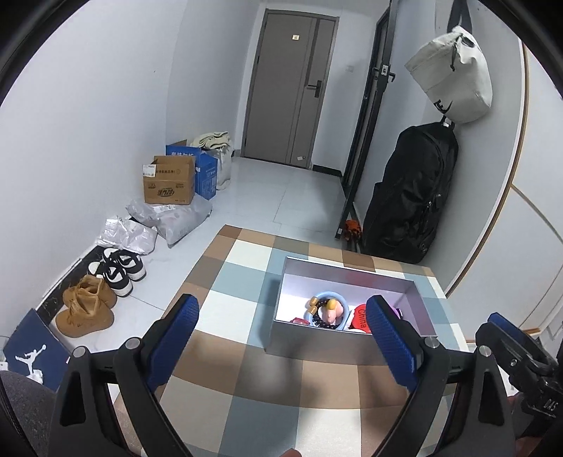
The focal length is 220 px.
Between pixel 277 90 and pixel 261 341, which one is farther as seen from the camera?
pixel 277 90

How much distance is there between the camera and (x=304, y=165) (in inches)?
95.91

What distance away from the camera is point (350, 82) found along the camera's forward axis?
5.942 feet

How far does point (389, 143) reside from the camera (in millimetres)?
967

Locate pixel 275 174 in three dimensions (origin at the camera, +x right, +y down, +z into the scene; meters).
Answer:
(-0.051, -0.640, 2.070)

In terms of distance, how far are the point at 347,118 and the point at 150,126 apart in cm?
199.1

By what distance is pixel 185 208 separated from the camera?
3.315 ft

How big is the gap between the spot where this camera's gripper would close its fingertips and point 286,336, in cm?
7.3

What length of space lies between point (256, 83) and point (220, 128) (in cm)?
75.9

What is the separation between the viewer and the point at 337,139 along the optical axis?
2.21m

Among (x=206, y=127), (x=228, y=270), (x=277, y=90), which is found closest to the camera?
(x=228, y=270)

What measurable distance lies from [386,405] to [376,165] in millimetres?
1228

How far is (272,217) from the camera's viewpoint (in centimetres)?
133.6

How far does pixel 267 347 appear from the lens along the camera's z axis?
0.20 meters

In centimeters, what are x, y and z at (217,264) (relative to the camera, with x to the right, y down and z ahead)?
(-9.2, 3.5, 30.5)

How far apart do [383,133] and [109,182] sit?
4.823ft

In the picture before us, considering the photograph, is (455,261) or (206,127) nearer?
(455,261)

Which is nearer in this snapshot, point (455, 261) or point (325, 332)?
point (325, 332)

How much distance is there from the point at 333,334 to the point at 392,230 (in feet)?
1.50

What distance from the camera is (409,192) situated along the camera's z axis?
46.6 centimetres

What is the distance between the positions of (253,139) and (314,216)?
4.811 feet

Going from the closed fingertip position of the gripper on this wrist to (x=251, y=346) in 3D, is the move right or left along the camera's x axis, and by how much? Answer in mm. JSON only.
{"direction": "left", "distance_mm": 31}

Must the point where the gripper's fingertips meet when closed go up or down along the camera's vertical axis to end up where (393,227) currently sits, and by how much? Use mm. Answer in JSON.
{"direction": "up", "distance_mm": 69}

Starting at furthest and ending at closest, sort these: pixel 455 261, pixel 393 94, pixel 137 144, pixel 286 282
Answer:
pixel 393 94, pixel 137 144, pixel 455 261, pixel 286 282

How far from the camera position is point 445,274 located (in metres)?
0.43

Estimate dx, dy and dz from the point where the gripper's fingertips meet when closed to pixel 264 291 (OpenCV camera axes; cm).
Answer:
(-2.1, 3.4, 15.0)

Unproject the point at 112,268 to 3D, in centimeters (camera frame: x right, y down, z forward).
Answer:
(-64.4, 11.1, 64.3)
